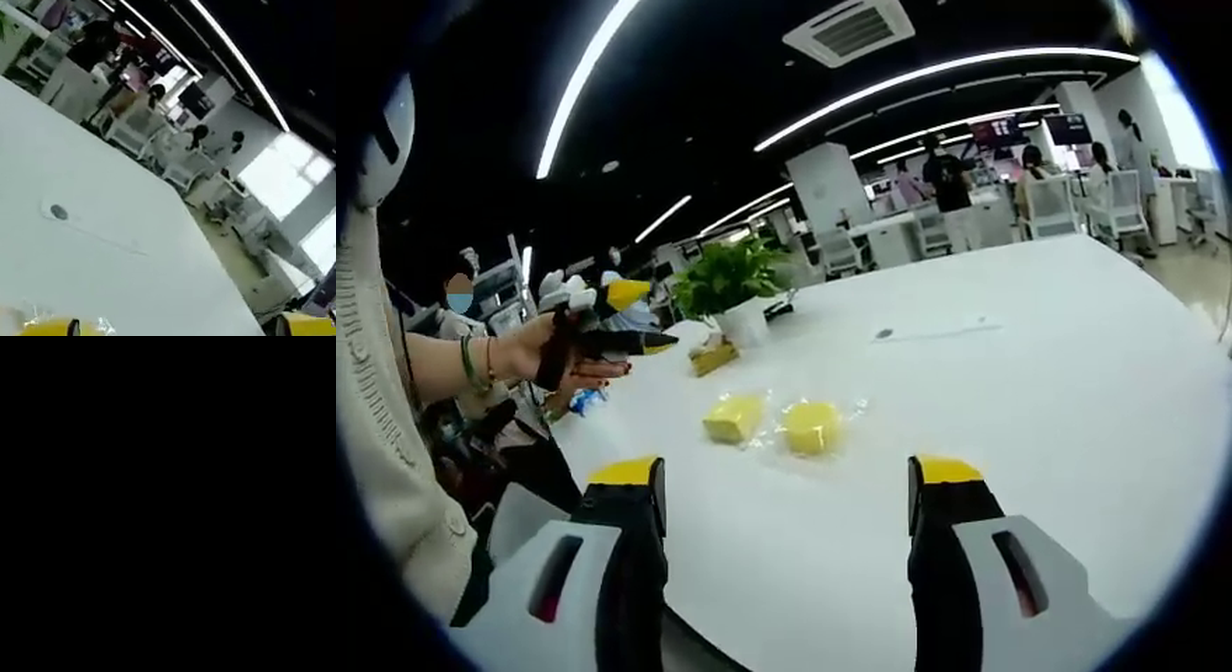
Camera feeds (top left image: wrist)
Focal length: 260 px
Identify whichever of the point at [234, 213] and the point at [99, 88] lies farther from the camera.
point at [234, 213]
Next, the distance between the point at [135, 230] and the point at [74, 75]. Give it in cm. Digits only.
243
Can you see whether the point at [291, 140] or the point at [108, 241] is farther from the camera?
point at [291, 140]
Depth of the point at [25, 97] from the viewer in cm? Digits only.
81
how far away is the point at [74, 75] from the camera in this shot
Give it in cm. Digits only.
260
